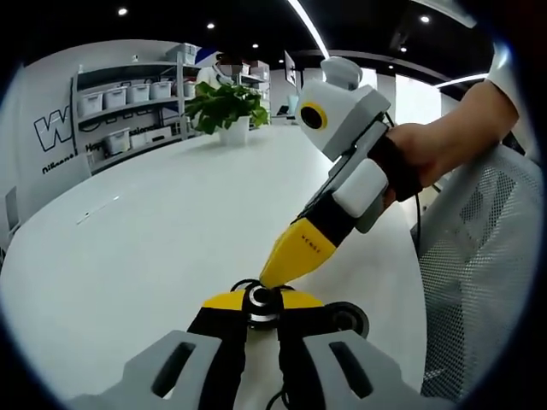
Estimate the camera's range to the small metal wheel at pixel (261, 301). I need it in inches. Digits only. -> 4.8
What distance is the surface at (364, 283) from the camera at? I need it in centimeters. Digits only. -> 14.5
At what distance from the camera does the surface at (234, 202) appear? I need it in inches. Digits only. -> 11.3
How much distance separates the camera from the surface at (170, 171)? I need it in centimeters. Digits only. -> 46.2
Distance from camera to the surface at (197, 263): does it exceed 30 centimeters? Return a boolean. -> False
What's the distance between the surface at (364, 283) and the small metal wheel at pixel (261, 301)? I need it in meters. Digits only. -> 0.100
